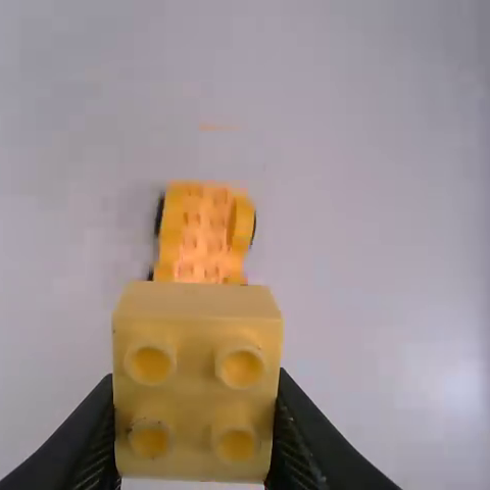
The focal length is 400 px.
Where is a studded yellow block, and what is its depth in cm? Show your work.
Position in the image: (197, 346)
Edge pixels: (113, 378), (277, 385)
Size in pixels = √((277 - 113)² + (385 - 378)²) = 164 px
Actual size ≈ 3.3 cm
Depth = focal length · actual size / size in pixels = 400 · 3.3 / 164 = 8.0 cm
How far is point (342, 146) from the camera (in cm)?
30.3
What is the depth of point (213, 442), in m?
0.079
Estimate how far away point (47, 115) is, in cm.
27.3
